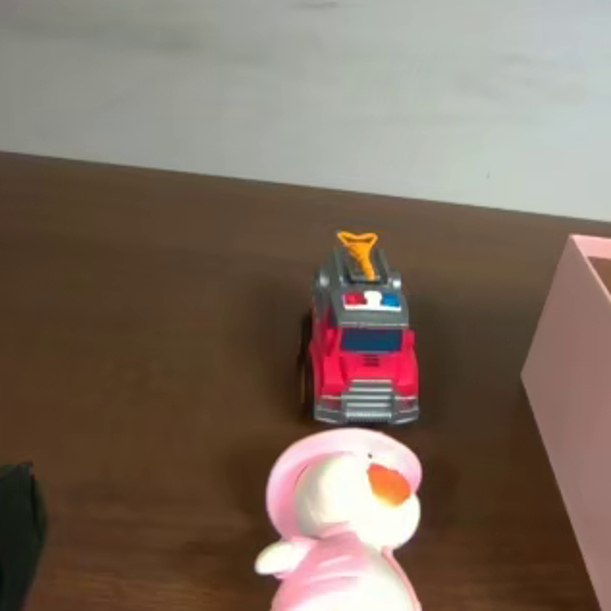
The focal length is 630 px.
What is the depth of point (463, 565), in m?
0.278
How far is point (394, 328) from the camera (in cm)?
31.1
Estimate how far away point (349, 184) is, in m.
0.630
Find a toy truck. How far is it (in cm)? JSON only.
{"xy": [355, 359], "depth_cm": 31.8}
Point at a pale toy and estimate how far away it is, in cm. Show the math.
Pixel: (347, 473)
Edge pixels: (274, 523), (417, 523)
Size in the image = 417 - 274 = 143 px
Actual size ≈ 5.8 cm
Depth = focal length * actual size / size in the image = 630 * 5.8 / 143 = 25.6 cm
